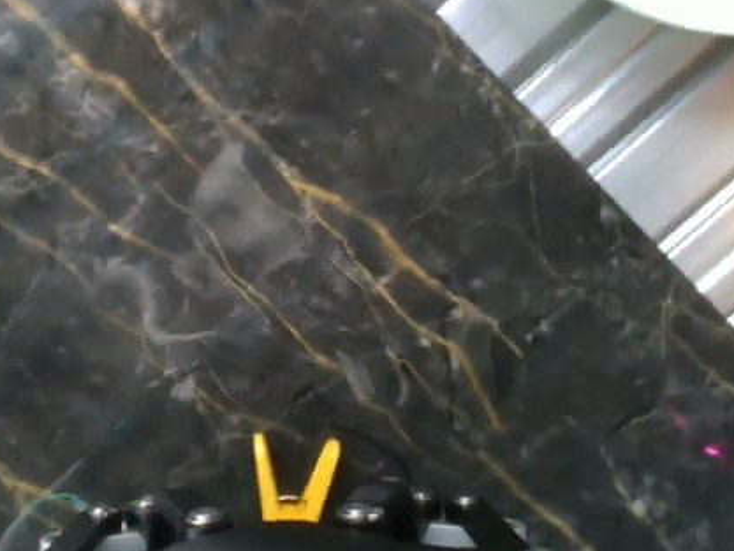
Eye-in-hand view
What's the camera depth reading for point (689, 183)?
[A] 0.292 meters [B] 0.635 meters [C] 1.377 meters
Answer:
A
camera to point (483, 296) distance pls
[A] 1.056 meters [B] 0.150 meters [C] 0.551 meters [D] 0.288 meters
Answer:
D
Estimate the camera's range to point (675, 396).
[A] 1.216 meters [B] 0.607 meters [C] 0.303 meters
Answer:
C
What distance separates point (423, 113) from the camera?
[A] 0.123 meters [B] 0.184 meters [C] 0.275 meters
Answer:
C
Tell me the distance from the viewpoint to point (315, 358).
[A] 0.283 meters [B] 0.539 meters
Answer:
A
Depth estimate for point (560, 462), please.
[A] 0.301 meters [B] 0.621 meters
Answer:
A
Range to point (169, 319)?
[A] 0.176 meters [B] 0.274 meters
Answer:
B
